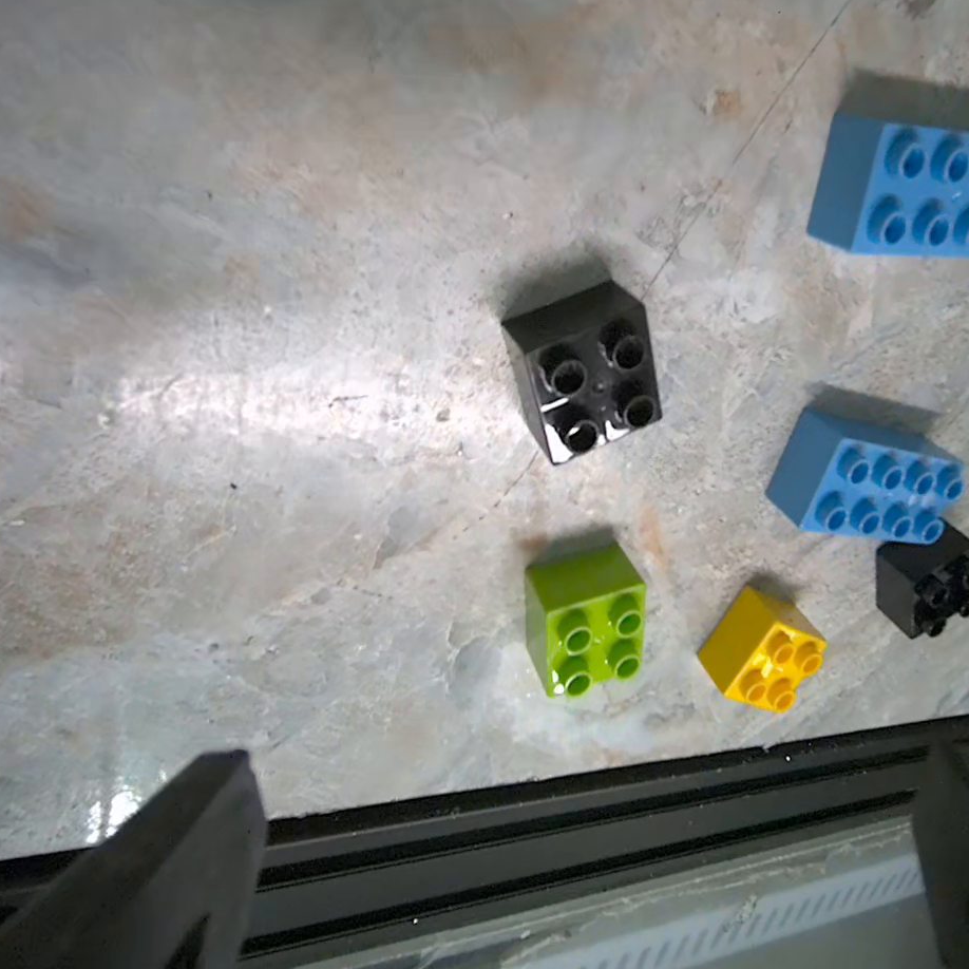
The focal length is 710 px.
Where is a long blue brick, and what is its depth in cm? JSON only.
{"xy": [861, 481], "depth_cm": 22.2}
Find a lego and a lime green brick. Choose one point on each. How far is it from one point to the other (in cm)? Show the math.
Lego: at (917, 191), depth ≈ 19.0 cm
Lime green brick: at (587, 591), depth ≈ 20.4 cm
Gap in the image plane ≈ 13.7 cm
Depth gap = 20.4 - 19.0 = 1.4 cm
Distance = √(gap in the image plane² + depth gap²) = √(13.7² + 1.4²) = 13.8 cm
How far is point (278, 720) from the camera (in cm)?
19.9
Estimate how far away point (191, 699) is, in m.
0.185
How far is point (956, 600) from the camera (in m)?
0.274
